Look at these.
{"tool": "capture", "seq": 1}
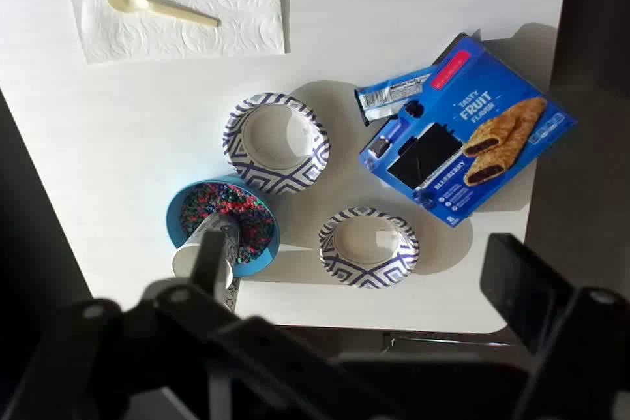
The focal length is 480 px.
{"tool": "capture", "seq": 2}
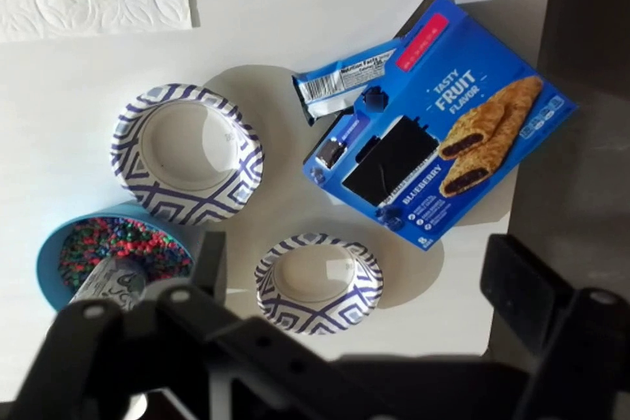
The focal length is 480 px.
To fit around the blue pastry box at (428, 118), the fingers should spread 0.196 m.
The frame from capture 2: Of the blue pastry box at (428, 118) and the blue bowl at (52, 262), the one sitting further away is the blue bowl.
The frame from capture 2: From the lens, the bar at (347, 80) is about 0.433 m away.
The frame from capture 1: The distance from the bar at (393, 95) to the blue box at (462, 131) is 0.094 m.
